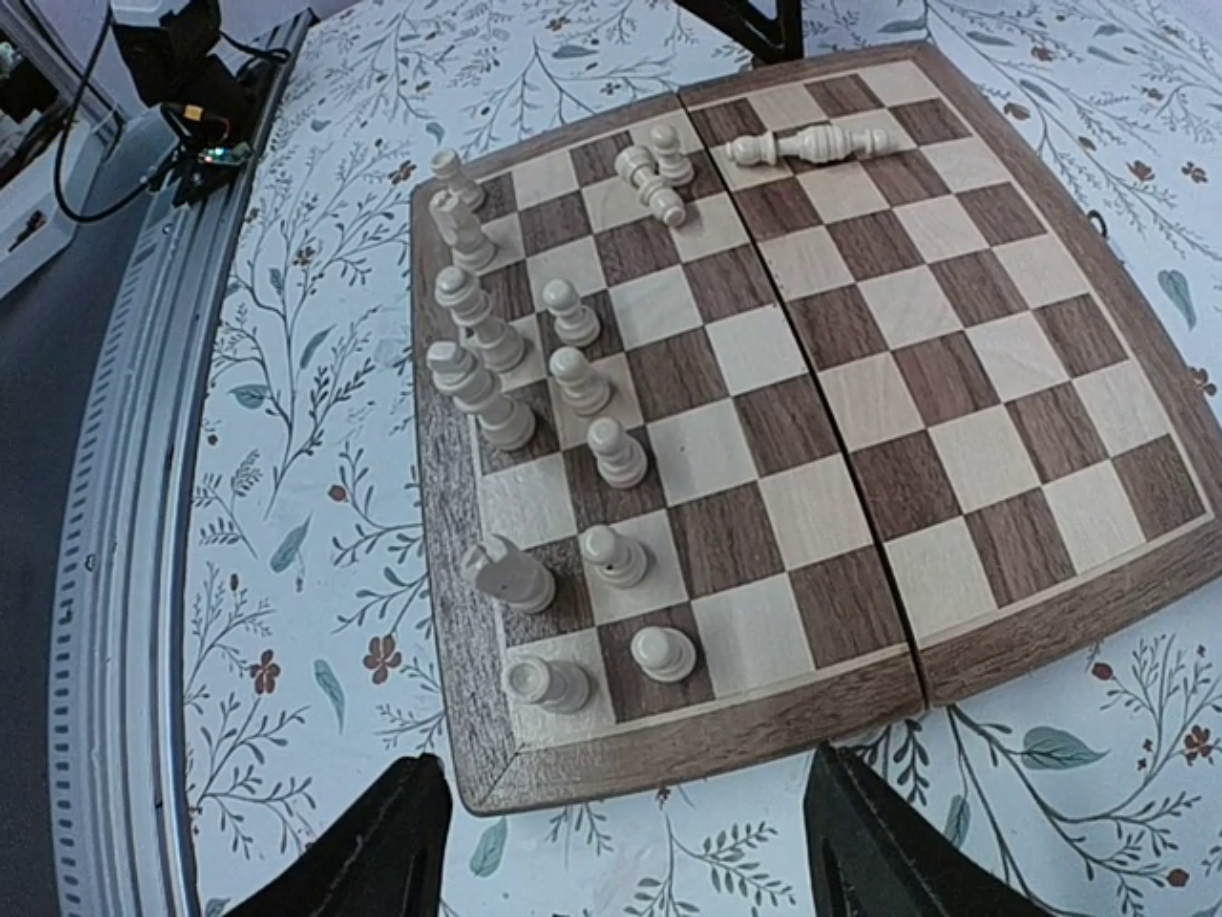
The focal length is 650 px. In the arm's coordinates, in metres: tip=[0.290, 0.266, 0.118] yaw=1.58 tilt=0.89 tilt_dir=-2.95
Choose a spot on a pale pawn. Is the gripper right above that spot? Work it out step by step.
Pale pawn: pixel (663, 650)
Going straight down, the gripper lands at: (689, 762)
Offset right in the image ≈ -0.003 m
Offset up in the image ≈ 0.031 m
Image right, in the arm's axes = (cos(yaw), sin(yaw)) = (cos(1.58), sin(1.58)) = (-0.009, 1.000)
Image up, in the arm's axes = (-sin(yaw), cos(yaw)) = (-1.000, -0.009)
Move = offset right * image right + offset up * image up = -0.003 * (-0.009, 1.000) + 0.031 * (-1.000, -0.009) = (-0.031, -0.003) m
Target = tip + move = (0.290, 0.266) + (-0.031, -0.003) = (0.259, 0.263) m
Distance to move = sqrt((-0.031)^2 + (-0.003)^2) = 0.031 m
Lined up (within 0.02 m)? 0.031 >= 0.02, so no
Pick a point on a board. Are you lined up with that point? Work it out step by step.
Board: pixel (913, 411)
Going straight down, the gripper lands at: (689, 762)
Offset right in the image ≈ 0.079 m
Offset up in the image ≈ 0.101 m
Image right, in the arm's axes = (cos(yaw), sin(yaw)) = (cos(1.58), sin(1.58)) = (-0.009, 1.000)
Image up, in the arm's axes = (-sin(yaw), cos(yaw)) = (-1.000, -0.009)
Move = offset right * image right + offset up * image up = 0.079 * (-0.009, 1.000) + 0.101 * (-1.000, -0.009) = (-0.102, 0.078) m
Target = tip + move = (0.290, 0.266) + (-0.102, 0.078) = (0.188, 0.344) m
Distance to move = sqrt((-0.102)^2 + 0.078^2) = 0.128 m
Lined up (within 0.02 m)? 0.128 >= 0.02, so no
